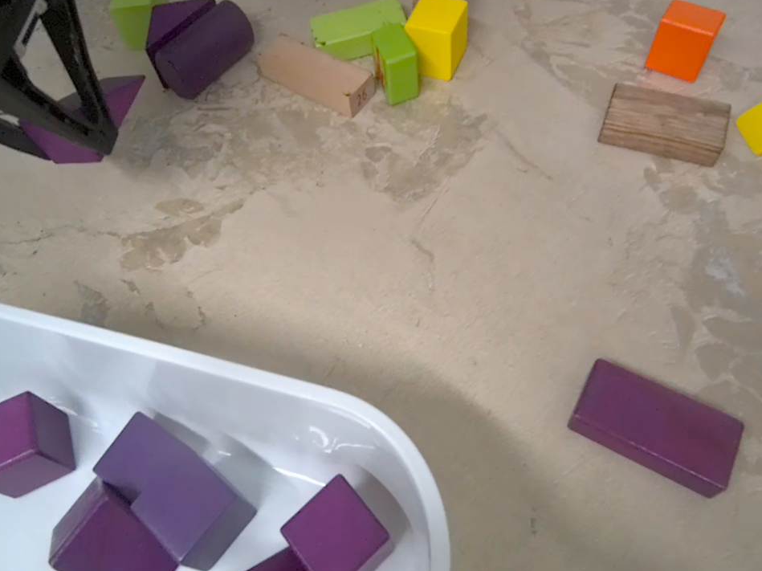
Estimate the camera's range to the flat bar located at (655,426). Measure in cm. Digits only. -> 21.8
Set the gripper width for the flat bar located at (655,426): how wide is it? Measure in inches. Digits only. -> 1.3
